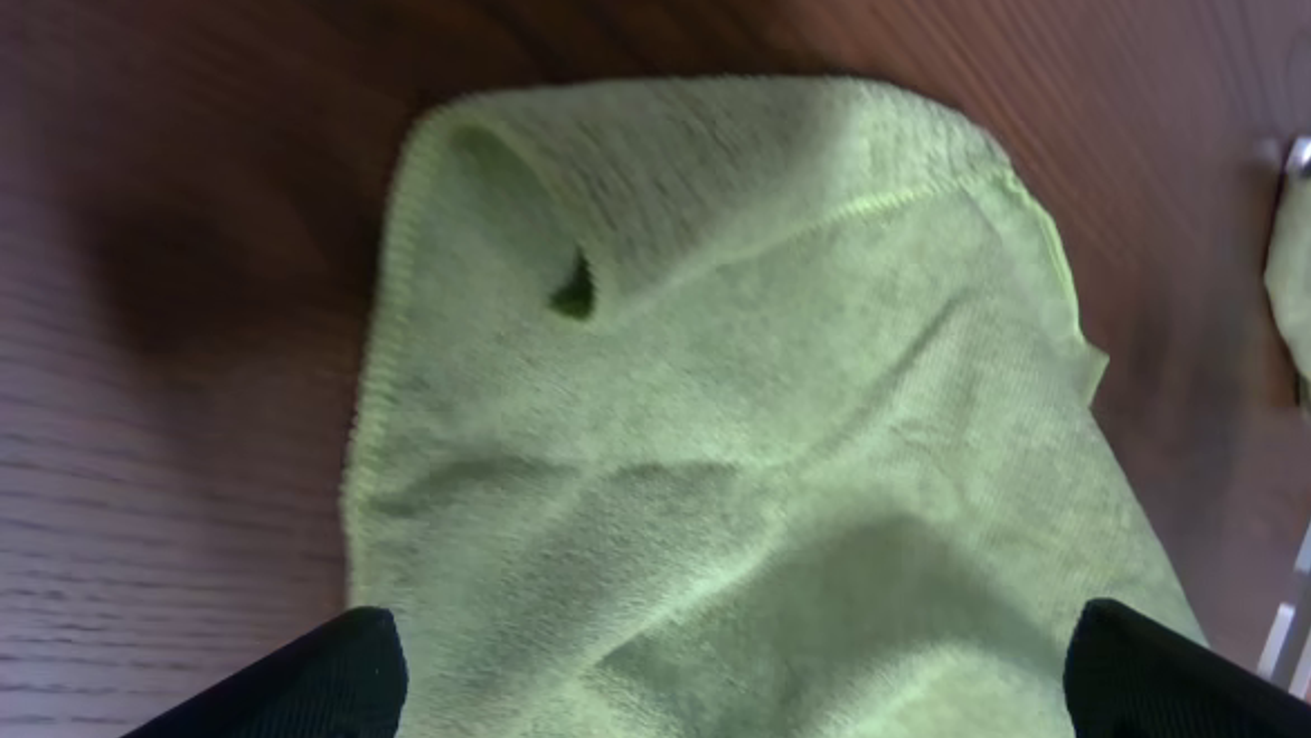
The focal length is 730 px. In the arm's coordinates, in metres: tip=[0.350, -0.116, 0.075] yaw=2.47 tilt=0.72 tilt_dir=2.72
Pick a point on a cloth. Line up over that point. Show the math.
Cloth: at (743, 513)
Where the gripper would land: (466, 450)
Offset right in the picture ≈ 0.077 m
Offset up in the picture ≈ -0.037 m
Picture right, in the arm's axes = (cos(yaw), sin(yaw)) = (cos(2.47), sin(2.47)) = (-0.783, 0.622)
Picture up, in the arm's axes = (-sin(yaw), cos(yaw)) = (-0.622, -0.783)
Move = offset right · picture right + offset up · picture up = 0.077 · (-0.783, 0.622) + (-0.037) · (-0.622, -0.783) = (-0.037, 0.077) m
Goal = tip + move = (0.350, -0.116) + (-0.037, 0.077) = (0.313, -0.039) m
Distance to move = √((-0.037)² + 0.077²) = 0.085 m
Lined up to begin with (within 0.02 m)? 0.085 ≥ 0.02, so no
